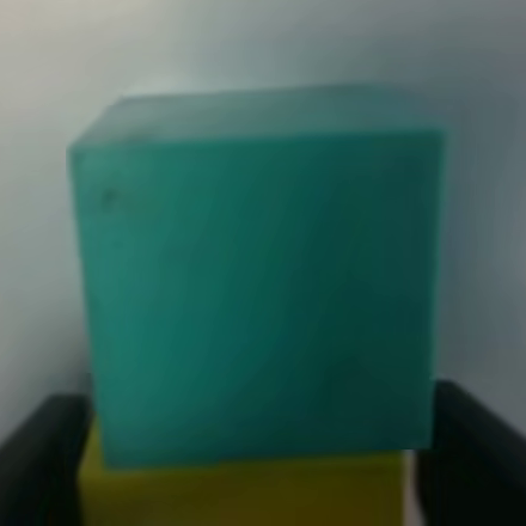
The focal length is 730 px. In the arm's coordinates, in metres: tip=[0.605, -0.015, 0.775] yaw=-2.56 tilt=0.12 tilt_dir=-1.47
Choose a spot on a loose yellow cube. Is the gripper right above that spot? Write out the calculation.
Loose yellow cube: pixel (242, 497)
Spot straight below the gripper: (236, 421)
Offset right in the image ~ -0.001 m
Offset up in the image ~ 0.002 m
Image right, in the arm's axes = (cos(yaw), sin(yaw)) = (cos(-2.56), sin(-2.56)) = (-0.836, -0.549)
Image up, in the arm's axes = (-sin(yaw), cos(yaw)) = (0.549, -0.836)
Move = offset right * image right + offset up * image up = -0.001 * (-0.836, -0.549) + 0.002 * (0.549, -0.836) = (0.002, -0.001) m
New position = tip + move = (0.605, -0.015) + (0.002, -0.001) = (0.607, -0.016) m
Distance to move = sqrt(0.002**2 + (-0.001)**2) = 0.002 m
Lined up (within 0.02 m)? 0.002 < 0.02, so yes
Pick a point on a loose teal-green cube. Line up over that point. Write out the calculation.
Loose teal-green cube: pixel (255, 298)
Spot straight below the gripper: (236, 421)
Offset right in the image ~ 0.000 m
Offset up in the image ~ 0.030 m
Image right, in the arm's axes = (cos(yaw), sin(yaw)) = (cos(-2.56), sin(-2.56)) = (-0.836, -0.549)
Image up, in the arm's axes = (-sin(yaw), cos(yaw)) = (0.549, -0.836)
Move = offset right * image right + offset up * image up = 0.000 * (-0.836, -0.549) + 0.030 * (0.549, -0.836) = (0.016, -0.025) m
New position = tip + move = (0.605, -0.015) + (0.016, -0.025) = (0.621, -0.040) m
Distance to move = sqrt(0.016**2 + (-0.025)**2) = 0.030 m
Lined up already (within 0.02 m)? 0.030 >= 0.02, so no
